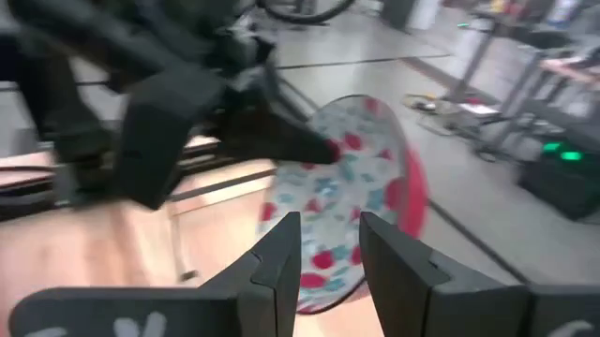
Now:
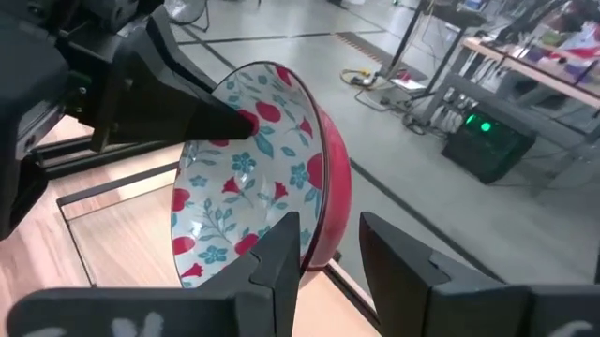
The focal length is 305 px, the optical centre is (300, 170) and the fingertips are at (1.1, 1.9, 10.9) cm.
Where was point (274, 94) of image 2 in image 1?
[360, 124]
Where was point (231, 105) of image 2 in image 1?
[321, 134]
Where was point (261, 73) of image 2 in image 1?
[351, 105]
